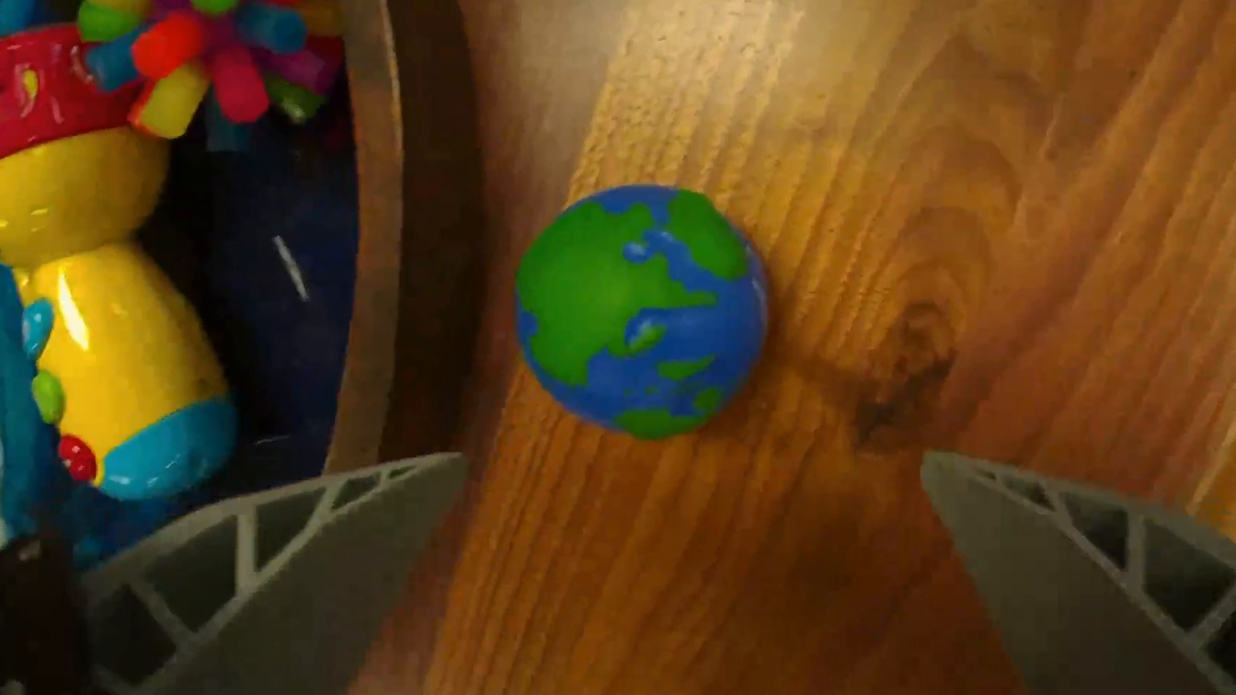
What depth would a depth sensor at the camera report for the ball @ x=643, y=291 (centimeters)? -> ~15.0 cm
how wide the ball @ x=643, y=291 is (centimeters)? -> ~5.8 cm
